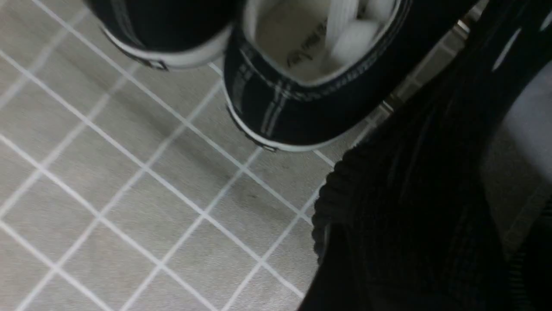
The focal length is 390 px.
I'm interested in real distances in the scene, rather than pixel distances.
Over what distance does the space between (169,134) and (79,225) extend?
8.0 cm

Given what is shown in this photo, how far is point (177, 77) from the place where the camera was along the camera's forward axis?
0.874 feet

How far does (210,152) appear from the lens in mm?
261

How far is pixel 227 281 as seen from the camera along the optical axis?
0.823 ft

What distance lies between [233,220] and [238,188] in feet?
0.069

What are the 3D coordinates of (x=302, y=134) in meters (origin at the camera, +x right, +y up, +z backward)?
(0.007, 0.011, -0.152)

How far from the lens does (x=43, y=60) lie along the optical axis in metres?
0.263

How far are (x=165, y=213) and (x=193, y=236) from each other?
0.078ft

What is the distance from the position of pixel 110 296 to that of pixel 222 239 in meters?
0.076

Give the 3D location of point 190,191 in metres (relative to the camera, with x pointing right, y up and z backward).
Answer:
(-0.061, -0.019, -0.256)

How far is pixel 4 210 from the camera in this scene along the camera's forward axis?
248mm

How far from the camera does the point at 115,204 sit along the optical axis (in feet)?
0.828

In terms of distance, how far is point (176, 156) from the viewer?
259 millimetres

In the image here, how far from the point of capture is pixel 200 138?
0.859ft

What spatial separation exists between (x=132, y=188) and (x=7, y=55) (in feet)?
0.412

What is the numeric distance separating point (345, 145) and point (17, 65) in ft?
0.745

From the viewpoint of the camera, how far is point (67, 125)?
0.846ft

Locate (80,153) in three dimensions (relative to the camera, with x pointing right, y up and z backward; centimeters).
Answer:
(-13.2, 0.6, -25.6)
